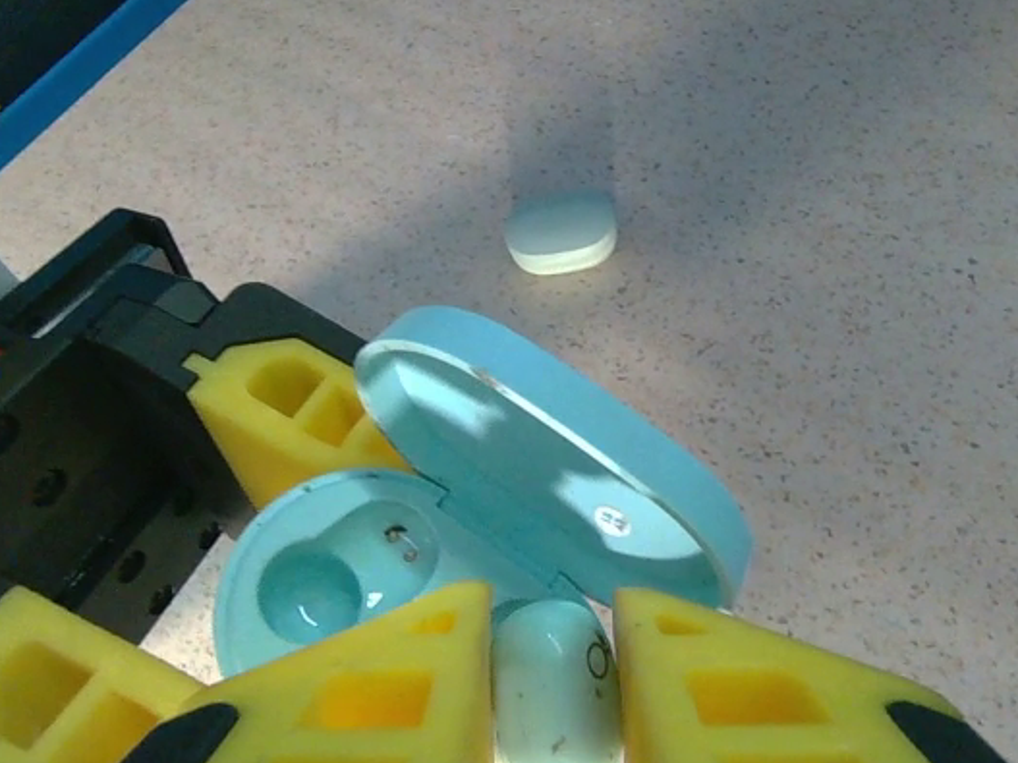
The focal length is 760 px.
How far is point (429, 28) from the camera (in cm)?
53.0
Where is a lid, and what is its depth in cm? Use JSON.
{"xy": [563, 476], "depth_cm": 11.2}
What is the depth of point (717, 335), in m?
0.374
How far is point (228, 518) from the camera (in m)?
0.157
